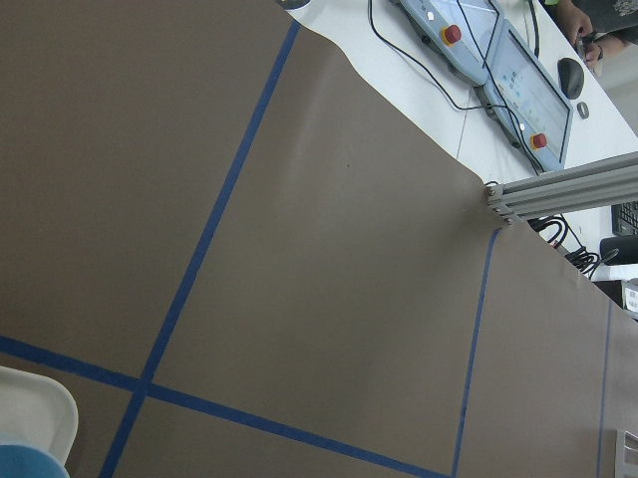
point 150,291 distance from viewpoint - 37.2 centimetres.
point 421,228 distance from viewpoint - 58.5 centimetres.
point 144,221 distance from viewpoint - 37.6 centimetres.
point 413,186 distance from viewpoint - 58.6 centimetres.
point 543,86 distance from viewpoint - 101.9 centimetres.
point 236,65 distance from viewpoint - 45.0 centimetres.
